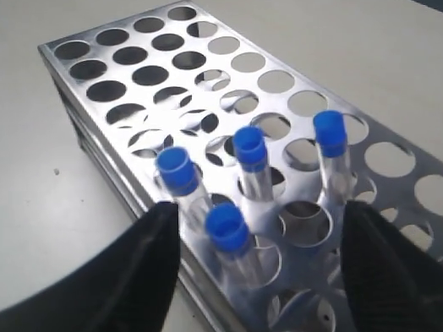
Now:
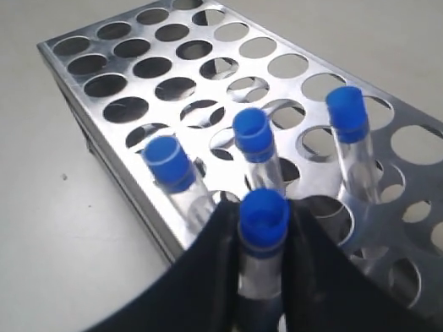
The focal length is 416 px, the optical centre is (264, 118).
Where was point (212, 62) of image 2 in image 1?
[205, 71]
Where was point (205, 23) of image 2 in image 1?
[199, 34]
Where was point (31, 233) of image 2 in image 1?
[25, 226]
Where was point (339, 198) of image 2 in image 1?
[319, 202]
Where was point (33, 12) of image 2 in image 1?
[20, 5]
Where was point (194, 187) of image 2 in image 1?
[196, 191]
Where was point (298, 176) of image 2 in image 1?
[282, 182]
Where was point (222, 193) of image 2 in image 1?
[215, 194]
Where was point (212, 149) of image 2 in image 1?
[206, 155]
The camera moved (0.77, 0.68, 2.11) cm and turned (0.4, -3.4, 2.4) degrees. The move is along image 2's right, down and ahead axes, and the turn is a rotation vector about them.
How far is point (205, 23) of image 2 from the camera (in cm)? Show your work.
Match in image 1: (199, 34)
Lens distortion: small
Without the rotation = (199, 34) rotated by (-0.4, 3.4, -2.4) degrees = (221, 40)
Shift in y = 40 - 23 = 17 px
Pixels from centre = 40 - 118 = -78 px
Depth = (focal length * move down - pixels from centre * move ahead) / shift = (416 * 0.68 - (-78) * 2.11) / 17 = (282.88 - (-164.58)) / 17 = 447.46 / 17 = 26.3 cm
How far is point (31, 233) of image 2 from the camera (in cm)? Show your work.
Match in image 1: (25, 226)
Lens distortion: small
Without the rotation = (25, 226) rotated by (-0.4, 3.4, -2.4) degrees = (61, 235)
Shift in x = 61 - 31 = 30 px
Pixels from centre = 61 - 264 = -203 px
Depth = (focal length * move right - pixels from centre * move ahead) / shift = (416 * 0.77 - (-203) * 2.11) / 30 = (320.32 - (-428.33)) / 30 = 748.65 / 30 = 25.0 cm
